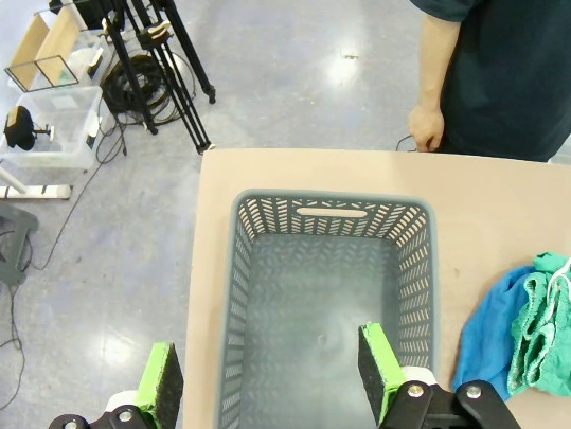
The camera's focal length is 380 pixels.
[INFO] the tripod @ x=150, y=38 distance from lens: 0.955 m
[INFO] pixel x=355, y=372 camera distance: 0.460 m
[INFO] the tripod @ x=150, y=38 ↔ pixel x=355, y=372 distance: 0.975 m
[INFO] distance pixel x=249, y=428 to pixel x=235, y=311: 0.164 m
